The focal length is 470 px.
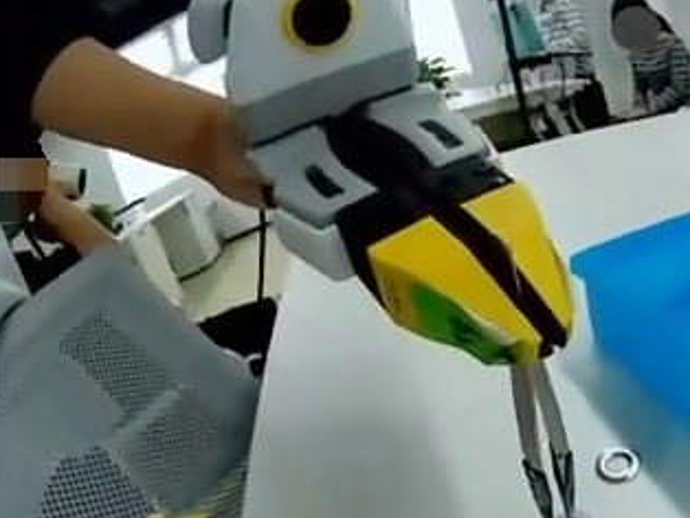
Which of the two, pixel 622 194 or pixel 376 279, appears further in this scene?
pixel 622 194

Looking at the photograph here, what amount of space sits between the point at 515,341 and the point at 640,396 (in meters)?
0.142

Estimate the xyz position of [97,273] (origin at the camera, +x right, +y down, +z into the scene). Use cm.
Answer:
(-17.9, 0.4, 29.8)

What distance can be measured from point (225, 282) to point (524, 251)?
360.8 cm

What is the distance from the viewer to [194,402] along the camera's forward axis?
1.021 feet

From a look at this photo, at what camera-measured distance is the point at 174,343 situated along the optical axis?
32.2cm

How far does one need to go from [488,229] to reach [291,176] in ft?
0.237

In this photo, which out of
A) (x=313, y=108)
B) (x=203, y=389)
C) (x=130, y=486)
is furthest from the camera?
(x=203, y=389)

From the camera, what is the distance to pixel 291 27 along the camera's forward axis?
0.153 metres

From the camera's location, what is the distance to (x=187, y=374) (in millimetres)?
319

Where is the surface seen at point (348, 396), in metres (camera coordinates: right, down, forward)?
(0.000, 0.085, 0.284)

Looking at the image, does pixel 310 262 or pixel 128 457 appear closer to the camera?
pixel 310 262

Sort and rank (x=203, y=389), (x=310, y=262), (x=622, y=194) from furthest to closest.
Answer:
1. (x=622, y=194)
2. (x=203, y=389)
3. (x=310, y=262)

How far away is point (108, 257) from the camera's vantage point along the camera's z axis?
310 millimetres

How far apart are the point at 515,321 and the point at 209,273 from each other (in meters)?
4.136

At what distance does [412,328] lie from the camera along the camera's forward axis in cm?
12.5

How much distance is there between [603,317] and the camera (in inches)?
8.35

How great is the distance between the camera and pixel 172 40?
13.982ft

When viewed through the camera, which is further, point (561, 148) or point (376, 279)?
point (561, 148)

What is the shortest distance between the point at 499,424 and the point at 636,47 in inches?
89.04

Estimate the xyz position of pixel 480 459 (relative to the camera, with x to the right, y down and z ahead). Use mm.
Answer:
(59, 92, 192)

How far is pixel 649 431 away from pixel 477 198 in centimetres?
13.6

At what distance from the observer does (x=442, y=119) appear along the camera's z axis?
0.541ft
